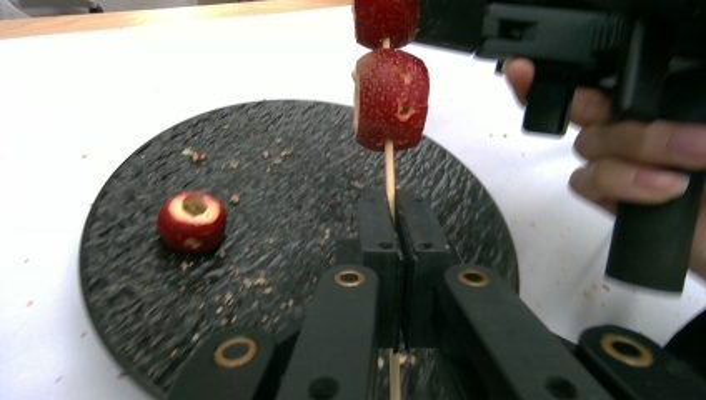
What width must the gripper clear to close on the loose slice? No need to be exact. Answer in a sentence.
It measures about 28 millimeters.
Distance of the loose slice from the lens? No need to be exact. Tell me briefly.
Looks like 158 millimeters.
